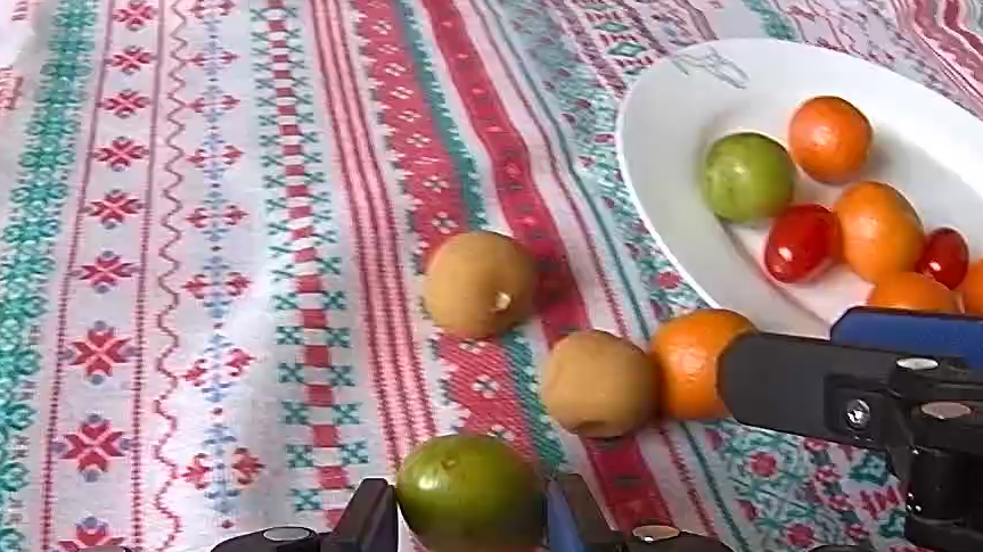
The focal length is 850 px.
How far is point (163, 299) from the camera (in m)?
0.219
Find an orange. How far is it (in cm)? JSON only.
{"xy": [689, 347], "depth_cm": 20.1}
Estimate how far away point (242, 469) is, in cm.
18.6
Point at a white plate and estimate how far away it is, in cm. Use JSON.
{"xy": [942, 157], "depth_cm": 32.1}
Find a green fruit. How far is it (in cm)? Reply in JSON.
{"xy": [474, 501], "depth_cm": 14.9}
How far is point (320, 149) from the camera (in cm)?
27.5
